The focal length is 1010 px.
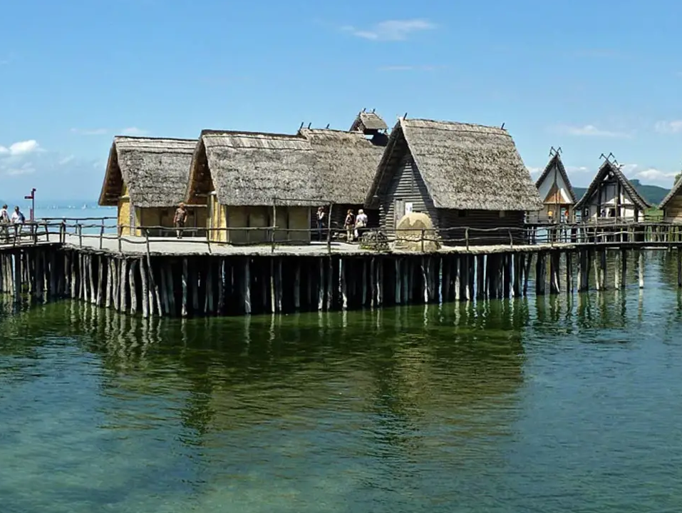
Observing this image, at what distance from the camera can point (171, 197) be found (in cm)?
4235

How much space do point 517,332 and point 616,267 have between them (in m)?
31.0

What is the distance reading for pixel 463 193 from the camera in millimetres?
41374

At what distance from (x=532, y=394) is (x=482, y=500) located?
8238 mm

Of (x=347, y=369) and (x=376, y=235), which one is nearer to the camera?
(x=347, y=369)

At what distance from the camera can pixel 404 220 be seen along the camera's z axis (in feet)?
132

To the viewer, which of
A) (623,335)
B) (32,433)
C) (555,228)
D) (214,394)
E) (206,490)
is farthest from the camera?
(555,228)

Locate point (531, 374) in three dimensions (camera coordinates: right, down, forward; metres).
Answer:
(4.74, 2.93, 25.85)

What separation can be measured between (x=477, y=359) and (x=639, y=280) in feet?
80.1

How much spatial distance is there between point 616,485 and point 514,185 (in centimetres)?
2808

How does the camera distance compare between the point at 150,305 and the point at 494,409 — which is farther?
the point at 150,305

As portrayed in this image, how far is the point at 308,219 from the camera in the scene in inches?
1643

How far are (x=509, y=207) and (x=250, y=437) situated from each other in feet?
84.0

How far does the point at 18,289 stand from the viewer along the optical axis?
38.4 m

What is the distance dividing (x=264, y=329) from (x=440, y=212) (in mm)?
12005

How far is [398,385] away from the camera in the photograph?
2406cm

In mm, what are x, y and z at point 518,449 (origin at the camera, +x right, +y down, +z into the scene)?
(3139, 3422, 18484)

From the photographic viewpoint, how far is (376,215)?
4465cm

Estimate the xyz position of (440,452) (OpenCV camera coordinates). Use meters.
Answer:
(1.74, 3.44, 18.21)

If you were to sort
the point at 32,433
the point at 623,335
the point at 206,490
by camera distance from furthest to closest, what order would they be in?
the point at 623,335 → the point at 32,433 → the point at 206,490

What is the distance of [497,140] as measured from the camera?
4546 centimetres

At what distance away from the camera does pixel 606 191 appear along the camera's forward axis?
6012cm
